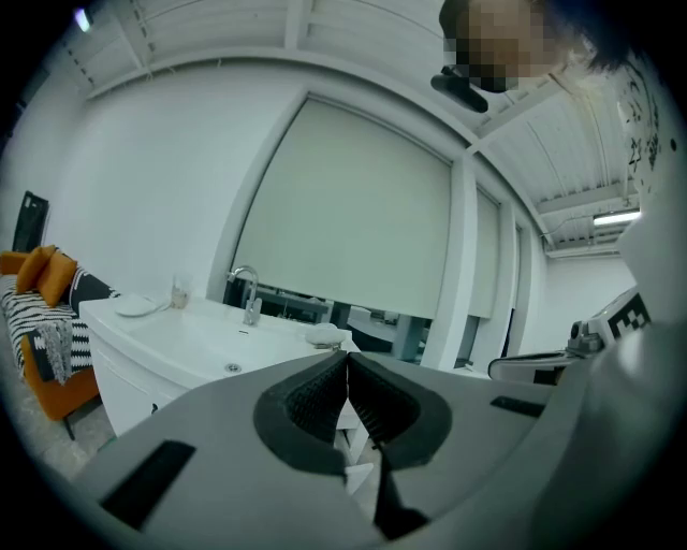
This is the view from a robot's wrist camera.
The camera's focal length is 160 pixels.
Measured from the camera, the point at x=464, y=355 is 162 centimeters away.
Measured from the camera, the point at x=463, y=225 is 117 centimeters away.
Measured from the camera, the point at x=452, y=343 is 110 centimeters away.
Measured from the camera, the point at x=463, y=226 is 116 centimeters away.
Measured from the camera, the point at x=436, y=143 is 121 centimeters away.
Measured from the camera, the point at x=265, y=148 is 79 centimeters away.
